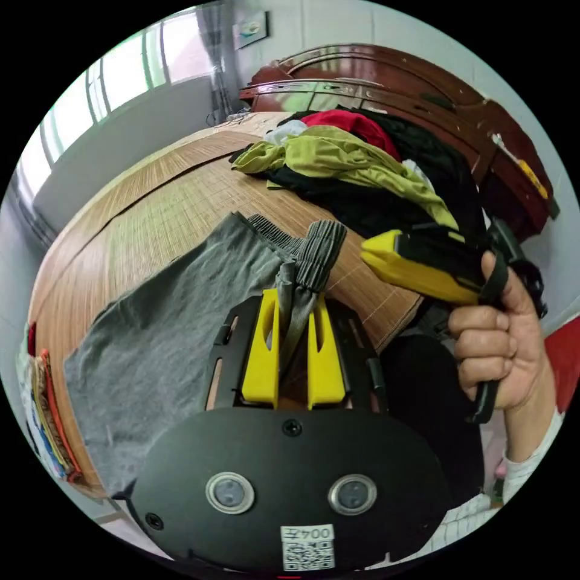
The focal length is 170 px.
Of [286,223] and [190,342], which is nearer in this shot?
[190,342]

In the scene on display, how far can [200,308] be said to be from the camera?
232 millimetres

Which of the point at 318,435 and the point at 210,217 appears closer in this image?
the point at 318,435

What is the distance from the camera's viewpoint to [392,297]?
10.31 inches

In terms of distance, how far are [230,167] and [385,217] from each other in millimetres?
555

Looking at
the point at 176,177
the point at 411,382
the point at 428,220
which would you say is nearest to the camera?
the point at 411,382

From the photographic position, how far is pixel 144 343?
0.688 ft

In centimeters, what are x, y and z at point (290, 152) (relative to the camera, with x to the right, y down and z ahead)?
(-0.1, -38.8, 36.9)

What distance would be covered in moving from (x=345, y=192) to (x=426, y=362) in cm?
38.1

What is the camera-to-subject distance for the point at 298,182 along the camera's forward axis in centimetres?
37.6

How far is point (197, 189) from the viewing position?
0.441 meters

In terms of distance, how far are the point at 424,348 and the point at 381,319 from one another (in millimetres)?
91

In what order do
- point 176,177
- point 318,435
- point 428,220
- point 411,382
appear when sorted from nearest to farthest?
point 318,435 → point 411,382 → point 428,220 → point 176,177

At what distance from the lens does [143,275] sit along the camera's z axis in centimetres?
29.8

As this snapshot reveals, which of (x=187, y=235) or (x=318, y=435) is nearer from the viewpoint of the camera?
(x=318, y=435)

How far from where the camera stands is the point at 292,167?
0.380m

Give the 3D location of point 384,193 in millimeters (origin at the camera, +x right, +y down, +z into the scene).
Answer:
(214, -234, 315)

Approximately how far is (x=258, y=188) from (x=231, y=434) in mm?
517

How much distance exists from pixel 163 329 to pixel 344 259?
332 mm

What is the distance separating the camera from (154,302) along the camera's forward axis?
0.229 meters

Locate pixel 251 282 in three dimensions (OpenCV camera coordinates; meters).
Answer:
(-0.057, -0.018, 0.236)

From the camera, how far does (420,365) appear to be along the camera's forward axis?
0.205 metres

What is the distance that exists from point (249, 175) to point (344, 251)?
41.1 cm
